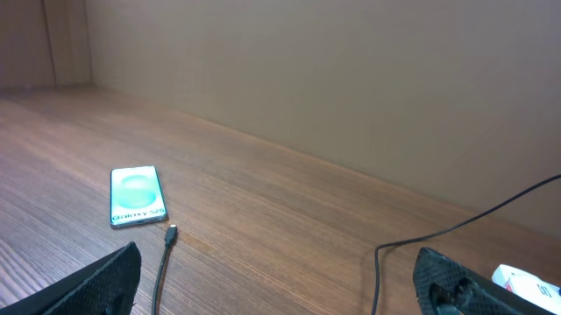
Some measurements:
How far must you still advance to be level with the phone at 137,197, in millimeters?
274

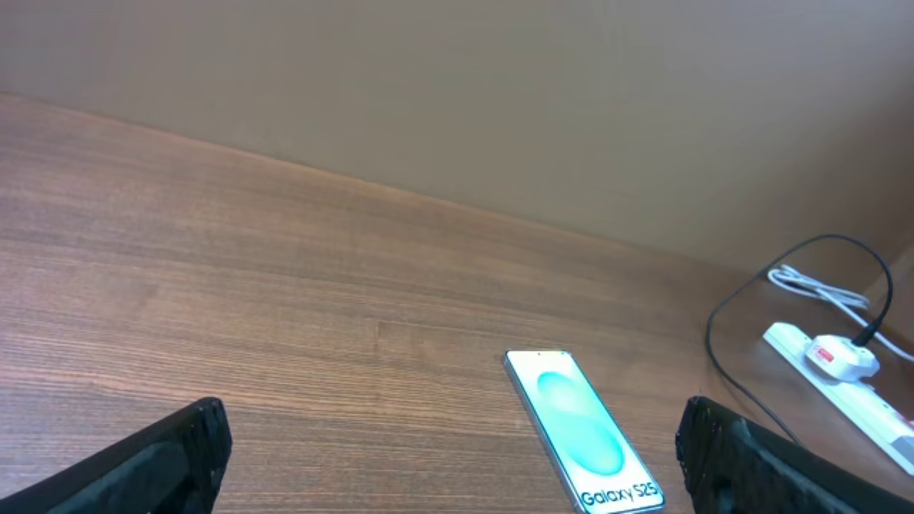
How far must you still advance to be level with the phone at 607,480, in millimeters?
140

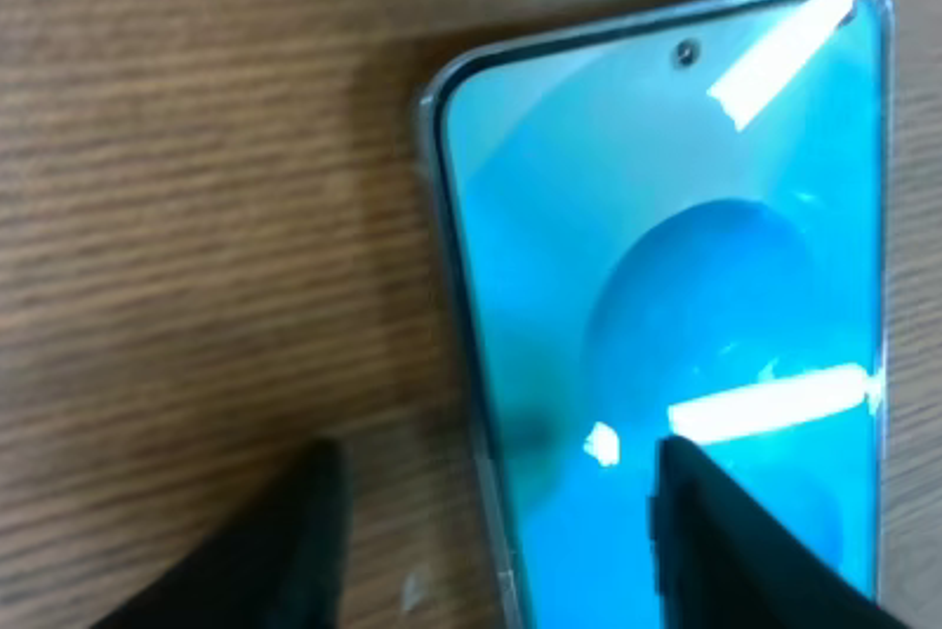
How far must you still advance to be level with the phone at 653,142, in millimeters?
18

